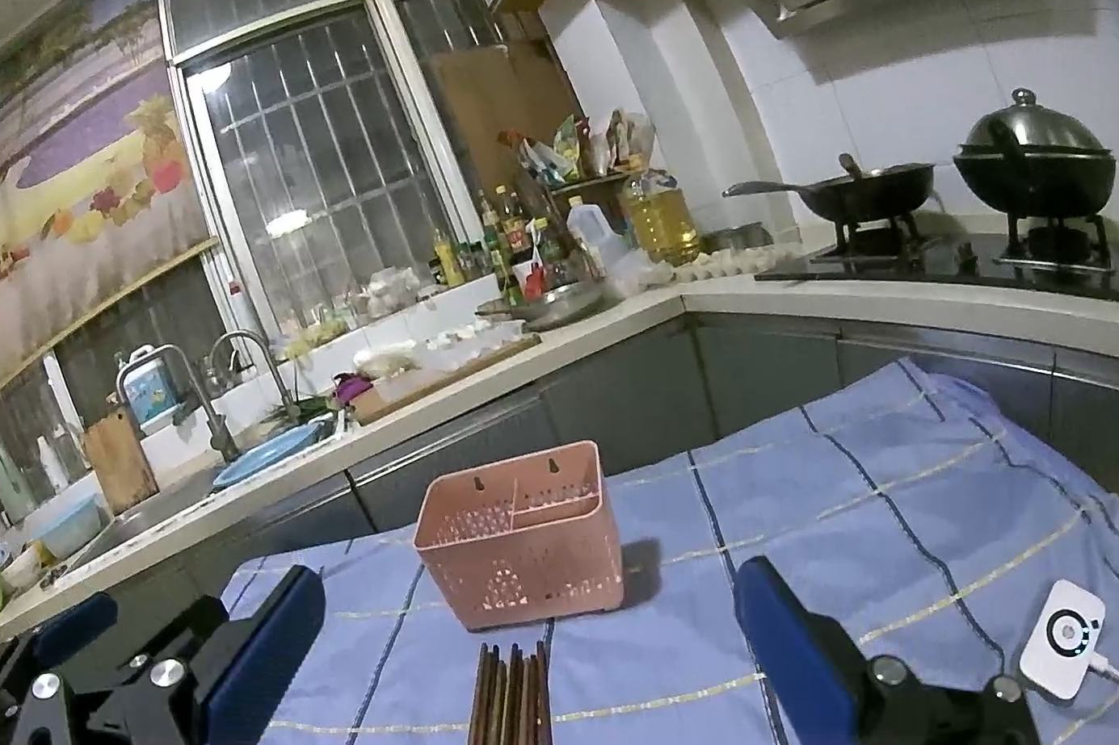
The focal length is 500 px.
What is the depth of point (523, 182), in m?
1.303
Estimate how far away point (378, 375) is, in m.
1.193
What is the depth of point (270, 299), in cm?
133.8
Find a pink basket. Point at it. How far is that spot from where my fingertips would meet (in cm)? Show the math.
Where the fingertips would meet: at (532, 565), depth ≈ 12.9 cm
Pink basket: at (516, 542), depth ≈ 38.1 cm
Ahead = object depth - fingertip depth = 38.1 - 12.9 = 25.2 cm
Right of the fingertips ≈ -1.0 cm
Down from the fingertips ≈ 5.2 cm
Total distance = √(ahead² + right² + down²) = √(25.2² + (-1.0)² + 5.2²) = 25.8 cm
